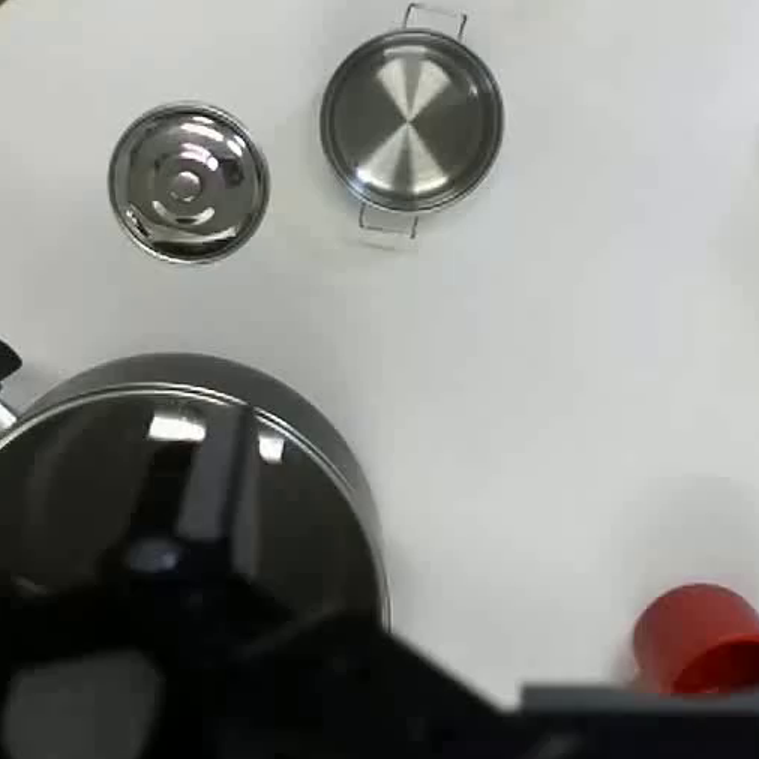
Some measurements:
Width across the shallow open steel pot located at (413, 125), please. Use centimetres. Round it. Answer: approximately 10 centimetres
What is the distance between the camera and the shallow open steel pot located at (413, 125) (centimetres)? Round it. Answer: approximately 63 centimetres
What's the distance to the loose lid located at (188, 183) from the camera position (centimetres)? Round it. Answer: approximately 65 centimetres
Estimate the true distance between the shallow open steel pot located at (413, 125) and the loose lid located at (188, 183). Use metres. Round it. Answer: approximately 0.14 metres
